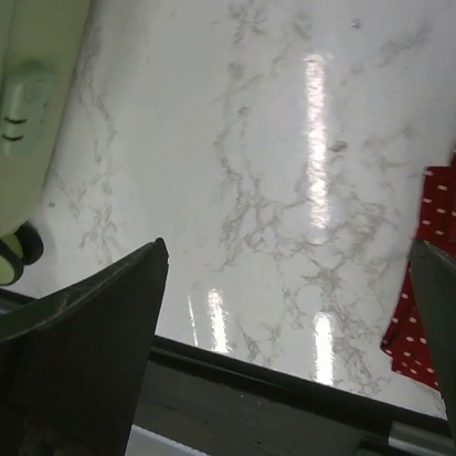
Does going left move the gripper away from the luggage shell @ [31, 70]? Answer yes or no.
Answer:
no
Can you tell whether the luggage shell @ [31, 70] is farther from the camera or closer to it than the caster wheel @ [2, 253]?
Answer:
closer
Does a move to the right take the gripper away from the caster wheel @ [2, 253]? Answer yes or no.
Answer:
yes
Which direction on screen, down or up, brings the luggage shell @ [31, 70] to the caster wheel @ [2, 253]?
Answer:
down
